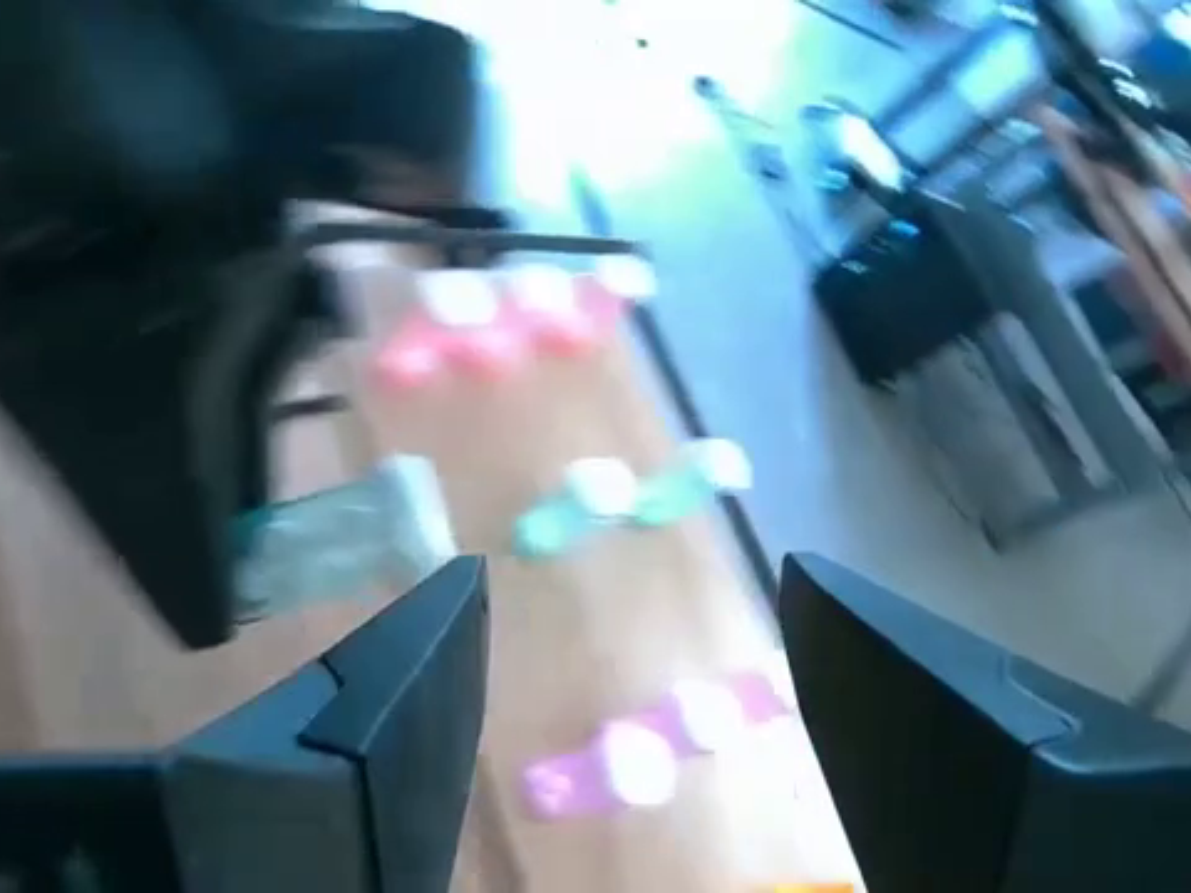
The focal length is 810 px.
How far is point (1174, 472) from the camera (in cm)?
252.3
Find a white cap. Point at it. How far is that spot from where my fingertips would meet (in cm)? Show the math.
Where the fingertips would meet: at (649, 585), depth ≈ 10.9 cm
White cap: at (601, 484), depth ≈ 33.5 cm
Ahead = object depth − fingertip depth = 33.5 − 10.9 = 22.6 cm
Right of the fingertips ≈ 0.2 cm
Down from the fingertips ≈ -0.3 cm
Total distance = √(ahead² + right² + down²) = √(22.6² + 0.2² + (-0.3)²) = 22.6 cm
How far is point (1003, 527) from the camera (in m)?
2.95
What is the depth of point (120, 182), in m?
0.12
